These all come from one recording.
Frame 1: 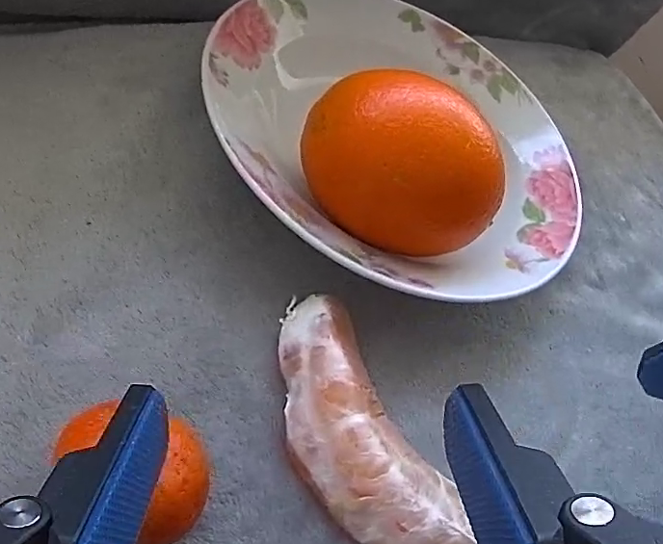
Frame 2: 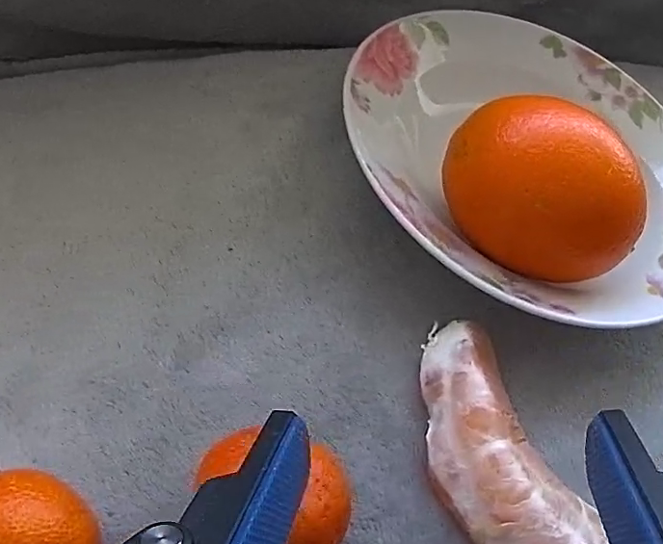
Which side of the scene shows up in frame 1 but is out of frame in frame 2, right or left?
Right

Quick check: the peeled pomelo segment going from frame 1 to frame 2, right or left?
Right

